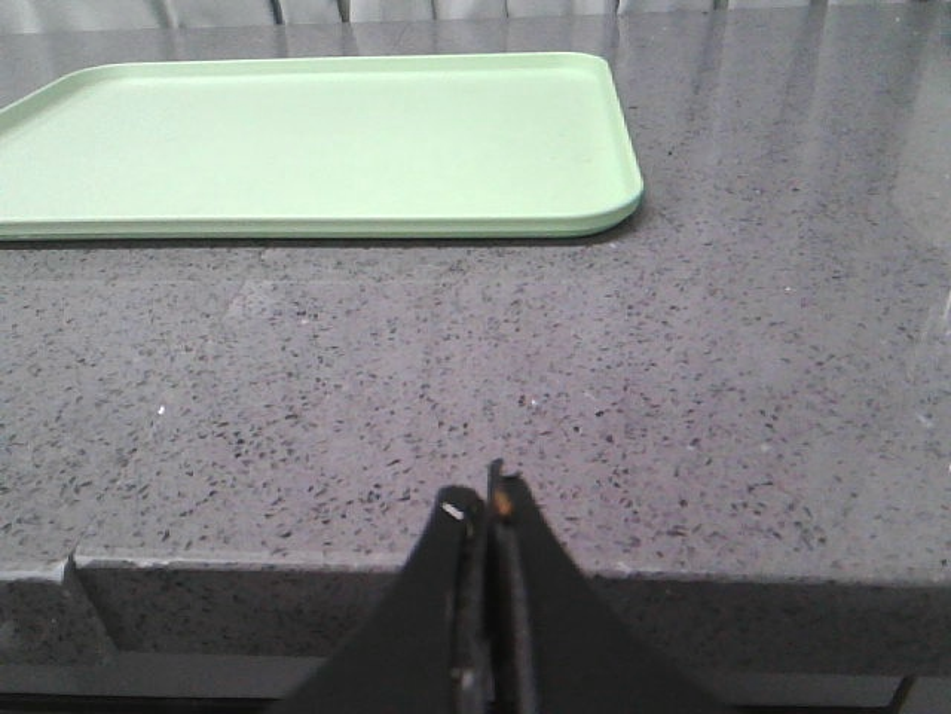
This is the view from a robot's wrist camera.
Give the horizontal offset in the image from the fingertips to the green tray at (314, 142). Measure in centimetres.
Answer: Maybe 9.3 centimetres left.
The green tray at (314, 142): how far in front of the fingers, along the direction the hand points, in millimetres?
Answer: 324 millimetres more.
